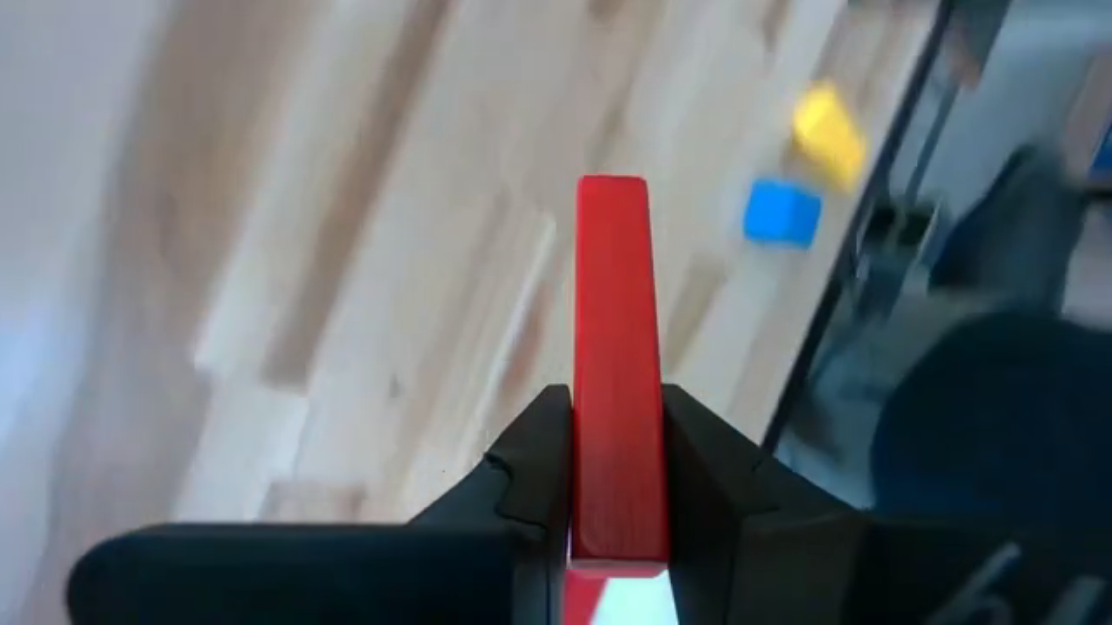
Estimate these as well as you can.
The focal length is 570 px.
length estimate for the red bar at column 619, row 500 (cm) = 6.8
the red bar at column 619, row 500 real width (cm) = 1.3
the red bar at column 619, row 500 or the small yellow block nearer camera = red bar
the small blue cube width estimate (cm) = 4.2
